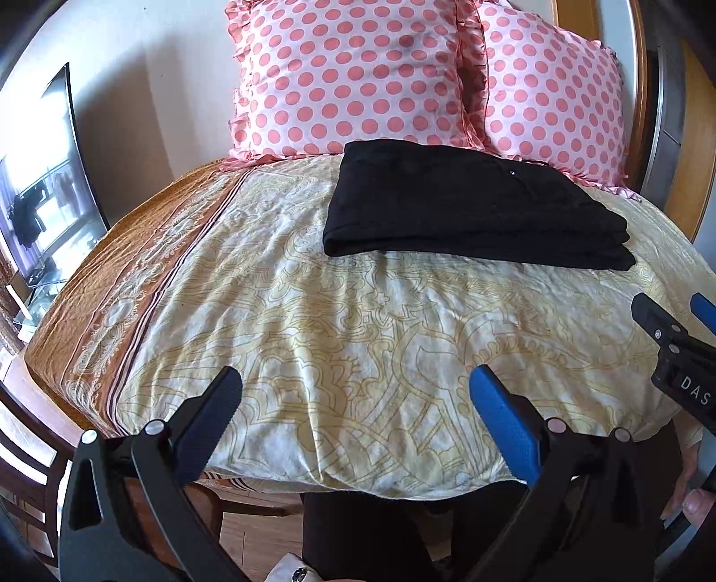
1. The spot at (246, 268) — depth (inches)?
8.7 in, roughly.
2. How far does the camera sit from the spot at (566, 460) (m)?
It's roughly 0.047 m from the lens.
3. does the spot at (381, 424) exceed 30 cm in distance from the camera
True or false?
False.
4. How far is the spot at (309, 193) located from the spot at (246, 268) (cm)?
Roughly 15.3 cm.
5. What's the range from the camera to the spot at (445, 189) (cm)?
About 25.7 cm.
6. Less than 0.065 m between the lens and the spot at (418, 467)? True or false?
False.
